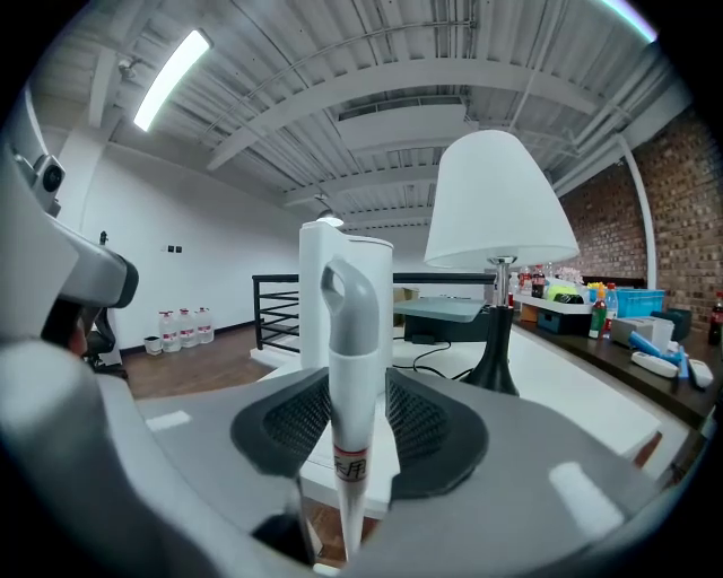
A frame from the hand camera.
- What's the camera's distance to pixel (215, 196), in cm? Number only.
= 209
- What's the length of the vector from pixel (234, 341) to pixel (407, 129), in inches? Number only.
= 144
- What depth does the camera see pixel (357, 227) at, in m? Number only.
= 5.28
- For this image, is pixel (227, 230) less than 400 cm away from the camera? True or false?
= true
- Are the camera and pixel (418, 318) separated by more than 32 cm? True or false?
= true
